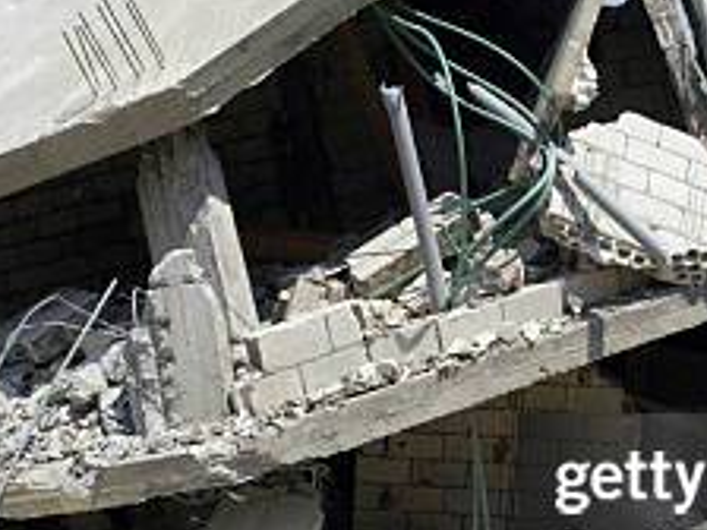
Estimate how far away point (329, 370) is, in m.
5.74
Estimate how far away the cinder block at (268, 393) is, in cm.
566.8
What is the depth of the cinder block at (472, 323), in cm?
589.8
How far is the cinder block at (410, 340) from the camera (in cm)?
582.0
